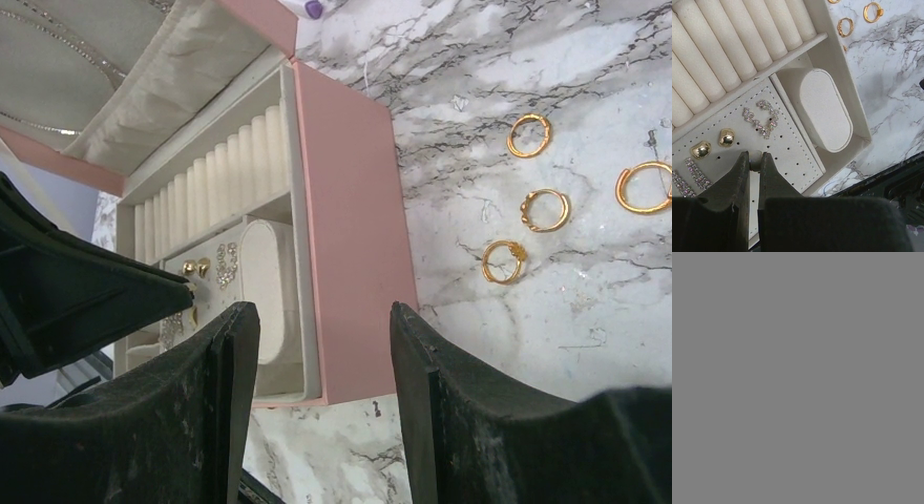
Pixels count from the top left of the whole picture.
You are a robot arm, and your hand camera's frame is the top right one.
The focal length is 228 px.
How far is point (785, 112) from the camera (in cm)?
16.1
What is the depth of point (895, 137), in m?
0.346
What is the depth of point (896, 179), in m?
0.367
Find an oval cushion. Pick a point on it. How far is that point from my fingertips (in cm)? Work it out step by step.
Where the fingertips would meet: at (757, 157), depth ≈ 14.9 cm
Oval cushion: at (821, 107), depth ≈ 16.5 cm
Forward = object depth − fingertip depth = 16.5 − 14.9 = 1.6 cm
Right of the fingertips ≈ 4.6 cm
Down from the fingertips ≈ -3.4 cm
Straight-line distance = √(forward² + right² + down²) = √(1.6² + 4.6² + (-3.4)²) = 5.9 cm
